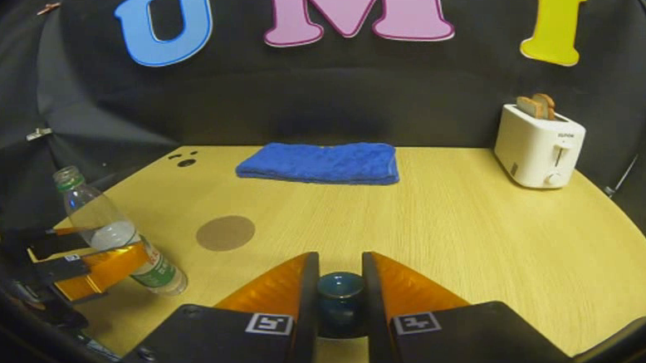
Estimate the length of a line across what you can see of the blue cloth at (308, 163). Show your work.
Real size ≈ 34.0 cm
Edge pixels: (241, 163), (395, 163)
Size in the image = 395 − 241 = 154 px
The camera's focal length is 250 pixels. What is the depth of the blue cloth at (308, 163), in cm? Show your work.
Depth = focal length × real size / size in the image = 250 × 34.0 / 154 = 55.2 cm
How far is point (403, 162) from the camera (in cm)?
56.1
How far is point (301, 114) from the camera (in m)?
0.568
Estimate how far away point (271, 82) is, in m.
0.509
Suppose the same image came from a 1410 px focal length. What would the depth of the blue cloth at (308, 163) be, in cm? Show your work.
Depth = focal length × real size / size in the image = 1410 × 34.0 / 154 = 311.3 cm
